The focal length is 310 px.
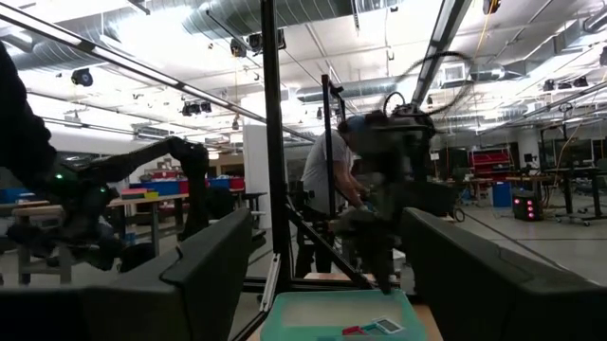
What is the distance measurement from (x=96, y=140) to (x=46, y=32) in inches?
138.51

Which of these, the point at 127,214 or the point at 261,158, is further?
the point at 261,158

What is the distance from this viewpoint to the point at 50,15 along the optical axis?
103.73 inches

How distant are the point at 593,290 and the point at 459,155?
650.9 cm

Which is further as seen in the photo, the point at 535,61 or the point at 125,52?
the point at 535,61

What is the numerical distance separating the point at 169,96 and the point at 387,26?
3921 mm

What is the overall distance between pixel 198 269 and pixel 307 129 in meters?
5.667

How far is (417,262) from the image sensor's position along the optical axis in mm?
95

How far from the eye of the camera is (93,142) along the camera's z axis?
210.84 inches

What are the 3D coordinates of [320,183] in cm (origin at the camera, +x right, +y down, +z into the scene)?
(13.7, 10.3, 229.6)

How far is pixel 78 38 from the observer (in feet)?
8.271

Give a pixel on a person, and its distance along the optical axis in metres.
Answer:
(323,180), 2.285 metres

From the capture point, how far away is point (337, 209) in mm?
2284

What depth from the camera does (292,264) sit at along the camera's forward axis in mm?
835

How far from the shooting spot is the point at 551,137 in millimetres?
5518

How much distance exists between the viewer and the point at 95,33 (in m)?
2.933

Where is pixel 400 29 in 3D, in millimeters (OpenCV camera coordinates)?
(1237, -1746, 3826)

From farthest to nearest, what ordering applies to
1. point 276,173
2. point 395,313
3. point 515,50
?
point 515,50, point 276,173, point 395,313
